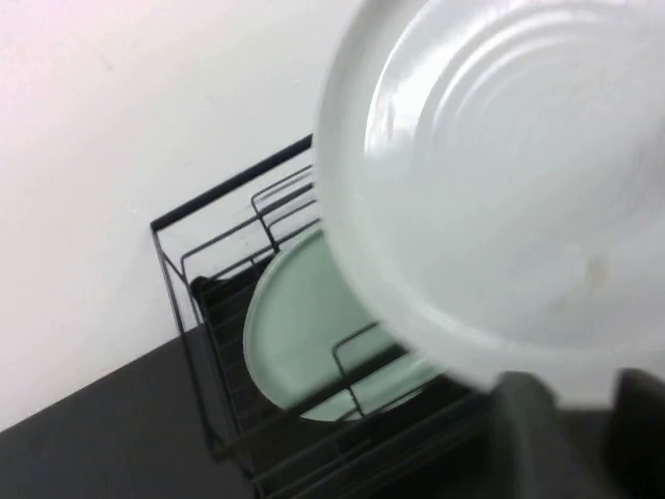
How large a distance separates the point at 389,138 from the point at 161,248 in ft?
1.38

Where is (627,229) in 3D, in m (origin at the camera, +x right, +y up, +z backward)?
(0.120, 0.012, -0.255)

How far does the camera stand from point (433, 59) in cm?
26.6

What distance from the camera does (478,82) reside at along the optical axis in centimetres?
26.4

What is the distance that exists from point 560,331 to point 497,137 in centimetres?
8.4

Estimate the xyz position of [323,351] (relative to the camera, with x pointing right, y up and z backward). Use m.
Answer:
(-0.003, -0.068, -0.455)

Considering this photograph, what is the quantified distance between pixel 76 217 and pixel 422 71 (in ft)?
1.43

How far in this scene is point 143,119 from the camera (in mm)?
566

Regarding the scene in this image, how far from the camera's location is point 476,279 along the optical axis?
273 millimetres

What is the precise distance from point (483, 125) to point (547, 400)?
190mm

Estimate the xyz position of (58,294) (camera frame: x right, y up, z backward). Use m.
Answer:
(-0.273, -0.037, -0.642)

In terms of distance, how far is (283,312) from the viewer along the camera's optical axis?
18.38 inches

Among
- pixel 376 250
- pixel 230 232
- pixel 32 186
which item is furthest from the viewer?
pixel 230 232

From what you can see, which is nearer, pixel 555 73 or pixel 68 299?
pixel 555 73

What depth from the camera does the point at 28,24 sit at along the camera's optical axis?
491mm

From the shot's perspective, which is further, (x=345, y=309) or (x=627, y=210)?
(x=345, y=309)

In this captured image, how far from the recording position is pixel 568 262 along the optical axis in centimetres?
26.2

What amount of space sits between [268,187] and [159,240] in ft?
0.41

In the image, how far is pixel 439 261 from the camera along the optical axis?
0.908 feet

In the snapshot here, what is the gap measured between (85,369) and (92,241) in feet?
0.56

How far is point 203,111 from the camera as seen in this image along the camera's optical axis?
0.58m

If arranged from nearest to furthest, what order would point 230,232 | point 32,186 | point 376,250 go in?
point 376,250 < point 32,186 < point 230,232
